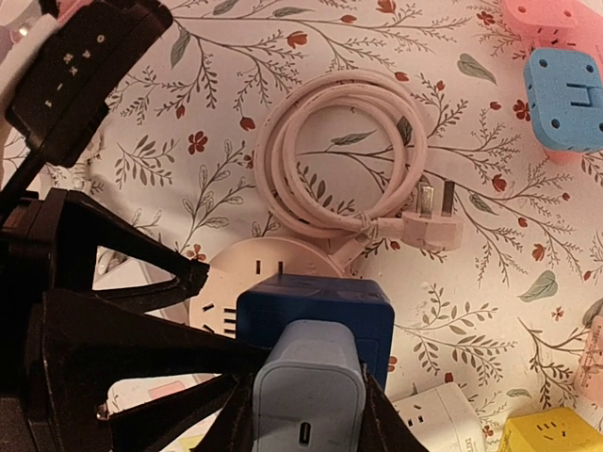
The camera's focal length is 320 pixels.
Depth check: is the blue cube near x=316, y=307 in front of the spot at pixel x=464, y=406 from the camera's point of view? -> yes
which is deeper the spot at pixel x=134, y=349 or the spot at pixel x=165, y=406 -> the spot at pixel x=165, y=406
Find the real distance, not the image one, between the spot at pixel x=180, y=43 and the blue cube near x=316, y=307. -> 9.3 inches
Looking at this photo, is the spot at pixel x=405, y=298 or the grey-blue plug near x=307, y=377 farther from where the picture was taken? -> the spot at pixel x=405, y=298
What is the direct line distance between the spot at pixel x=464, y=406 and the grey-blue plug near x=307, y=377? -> 5.2 inches
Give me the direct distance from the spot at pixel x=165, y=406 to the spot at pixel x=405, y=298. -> 6.0 inches
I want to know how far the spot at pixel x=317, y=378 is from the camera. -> 2.8 inches
